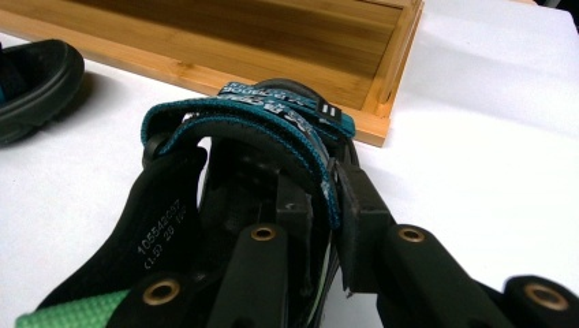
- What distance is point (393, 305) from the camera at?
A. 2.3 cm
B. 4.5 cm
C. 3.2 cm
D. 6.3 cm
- D
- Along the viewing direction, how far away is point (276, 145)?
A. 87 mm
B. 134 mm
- A
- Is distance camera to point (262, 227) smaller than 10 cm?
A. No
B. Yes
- B
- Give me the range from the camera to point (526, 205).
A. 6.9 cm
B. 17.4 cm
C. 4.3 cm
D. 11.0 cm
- B
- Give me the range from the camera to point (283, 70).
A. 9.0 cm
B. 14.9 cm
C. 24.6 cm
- C
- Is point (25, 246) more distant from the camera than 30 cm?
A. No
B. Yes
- A
